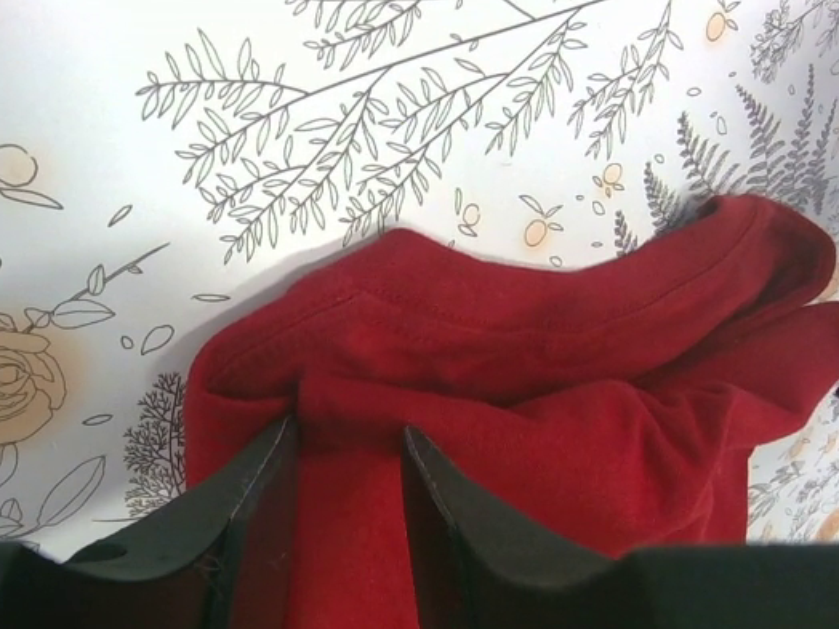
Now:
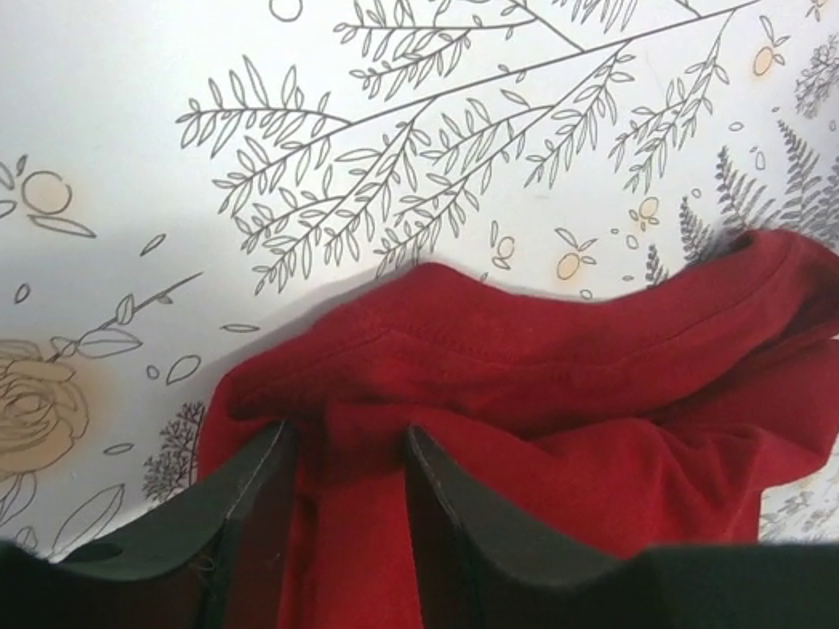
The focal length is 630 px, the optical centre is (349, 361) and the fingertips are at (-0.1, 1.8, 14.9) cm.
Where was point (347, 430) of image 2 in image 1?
[323, 397]
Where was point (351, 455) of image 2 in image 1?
[328, 422]
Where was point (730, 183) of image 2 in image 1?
[693, 148]
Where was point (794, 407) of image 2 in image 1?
[774, 370]
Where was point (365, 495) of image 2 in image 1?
[345, 461]
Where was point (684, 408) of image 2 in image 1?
[663, 372]
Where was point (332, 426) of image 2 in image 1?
[308, 393]
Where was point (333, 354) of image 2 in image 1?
[305, 320]
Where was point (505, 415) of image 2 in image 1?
[483, 384]
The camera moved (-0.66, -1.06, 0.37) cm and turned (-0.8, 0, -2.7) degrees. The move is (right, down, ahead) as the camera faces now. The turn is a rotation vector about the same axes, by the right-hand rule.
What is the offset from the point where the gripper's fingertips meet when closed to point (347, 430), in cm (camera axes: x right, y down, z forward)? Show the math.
In image 1: (323, 397)
Lens distortion: small
With the camera's turn undone = (323, 397) rotated by (0.8, 0, 2.7) degrees = (322, 387)
Disparity in y = 387 − 430 = -43 px
Pixels from centre = 387 − 361 = 26 px
Depth = (focal length × move down − pixels from centre × move ahead) ÷ disparity = (630 × (-1.06) − 26 × 0.37) ÷ (-43) = (-667.8 − 9.62) ÷ (-43) = -677.42 ÷ (-43) = 15.8 cm
Right of the camera = (x − centre x) × depth ÷ focal length = (347 − 349) × 15.8 ÷ 630 = -0.1 cm
Down from the camera = (y − centre y) × depth ÷ focal length = (430 − 361) × 15.8 ÷ 630 = 1.7 cm
Offset = (right, down, depth) − fingertips = (-0.1, 1.7, 15.8) − (-0.1, 1.8, 14.9) = (0.0, -0.1, 0.9) cm
Would the fingertips close on that exact spot? maybe
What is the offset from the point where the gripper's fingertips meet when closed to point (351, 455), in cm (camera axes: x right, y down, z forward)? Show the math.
In image 1: (328, 422)
Lens distortion: small
With the camera's turn undone = (328, 422) rotated by (0.8, 0, 2.7) degrees = (325, 412)
Disparity in y = 412 − 455 = -43 px
Pixels from centre = 412 − 361 = 51 px
Depth = (focal length × move down − pixels from centre × move ahead) ÷ disparity = (630 × (-1.06) − 51 × 0.37) ÷ (-43) = (-667.8 − 18.87) ÷ (-43) = -686.67 ÷ (-43) = 16.0 cm
Right of the camera = (x − centre x) × depth ÷ focal length = (351 − 349) × 16.0 ÷ 630 = 0.1 cm
Down from the camera = (y − centre y) × depth ÷ focal length = (455 − 361) × 16.0 ÷ 630 = 2.4 cm
Offset = (right, down, depth) − fingertips = (0.1, 2.4, 16.0) − (-0.1, 1.8, 14.9) = (0.2, 0.6, 1.1) cm
Would the fingertips close on that exact spot? maybe
